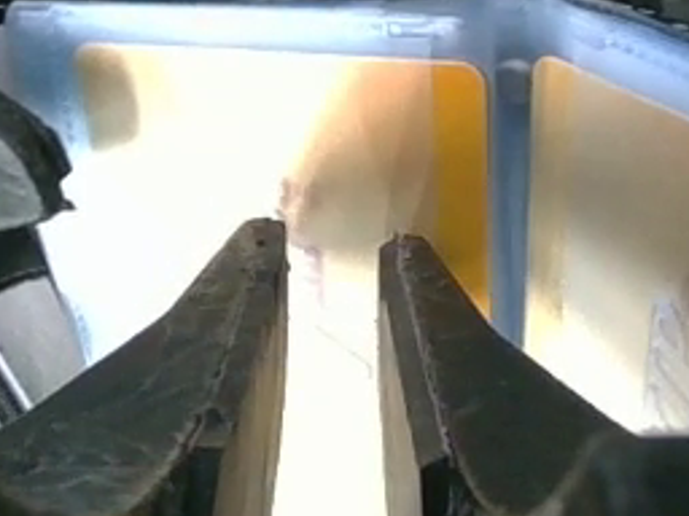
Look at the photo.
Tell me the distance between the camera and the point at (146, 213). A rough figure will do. 160 millimetres
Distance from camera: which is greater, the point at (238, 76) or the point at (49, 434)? The point at (238, 76)
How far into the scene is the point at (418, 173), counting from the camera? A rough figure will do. 144 millimetres
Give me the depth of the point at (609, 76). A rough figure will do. 128 millimetres
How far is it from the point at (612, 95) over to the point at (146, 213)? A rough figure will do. 66 millimetres
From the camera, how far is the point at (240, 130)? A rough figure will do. 147 millimetres
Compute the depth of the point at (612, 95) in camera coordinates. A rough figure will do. 128 millimetres
